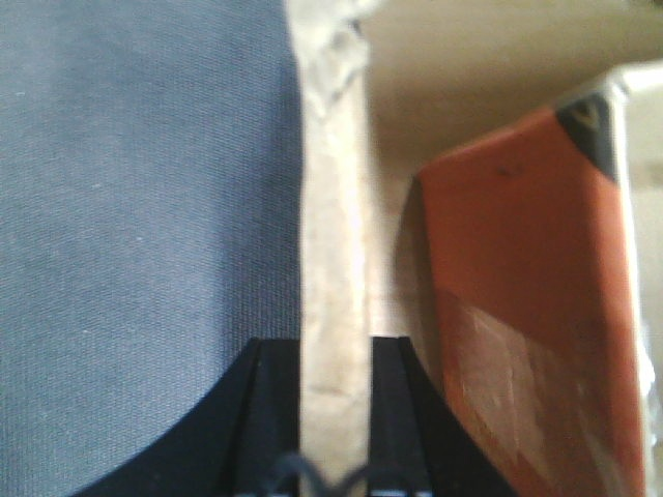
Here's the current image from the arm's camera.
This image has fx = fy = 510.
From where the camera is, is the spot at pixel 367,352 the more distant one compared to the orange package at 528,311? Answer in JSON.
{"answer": false}

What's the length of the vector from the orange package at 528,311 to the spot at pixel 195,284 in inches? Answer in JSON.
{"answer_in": 6.7}

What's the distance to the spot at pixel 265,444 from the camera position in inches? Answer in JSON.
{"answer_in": 3.2}

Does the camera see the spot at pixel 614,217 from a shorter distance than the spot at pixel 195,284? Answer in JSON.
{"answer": true}

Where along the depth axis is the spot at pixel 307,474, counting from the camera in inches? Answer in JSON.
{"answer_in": 2.8}

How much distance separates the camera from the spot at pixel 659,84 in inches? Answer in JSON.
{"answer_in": 3.5}

